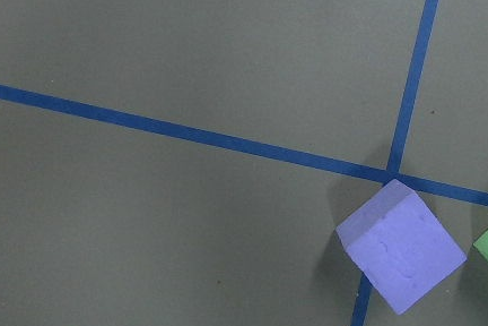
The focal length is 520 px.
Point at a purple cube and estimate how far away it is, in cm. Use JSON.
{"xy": [401, 242], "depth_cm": 34.3}
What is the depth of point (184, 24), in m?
0.39
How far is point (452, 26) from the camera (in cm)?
40.4
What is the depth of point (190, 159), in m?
0.39
